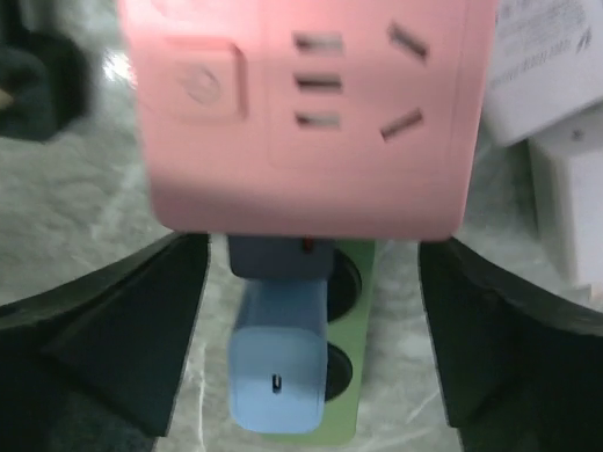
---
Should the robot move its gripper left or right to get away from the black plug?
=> Right
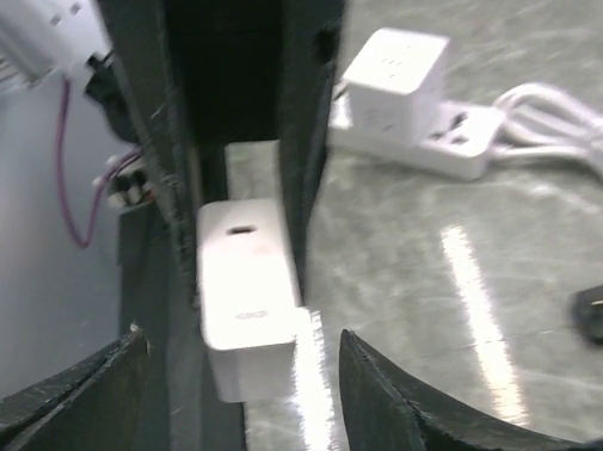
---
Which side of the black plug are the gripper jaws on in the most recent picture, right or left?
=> Left
